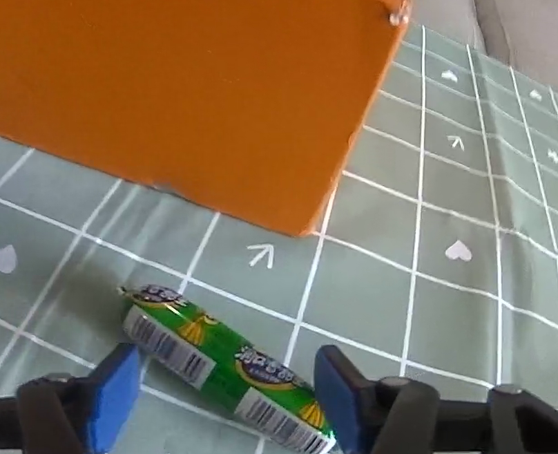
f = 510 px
Camera-to-spot at (226, 32) range (cm)? No need to be exact. -> about 17 cm
Need depth of the spot at (374, 52) from the camera. In cm, please. No need to be exact. -> about 16 cm
Give an estimate of the distance between the spot at (129, 276) and the orange box located at (100, 44). In cm, please. No need to be exact. -> about 9 cm
What's the range from the camera to the green snack packet located at (226, 370) (cm)? No need to be exact. -> about 16 cm
Estimate depth: the orange box located at (100, 44). In cm, please. No need to be exact. -> about 18 cm
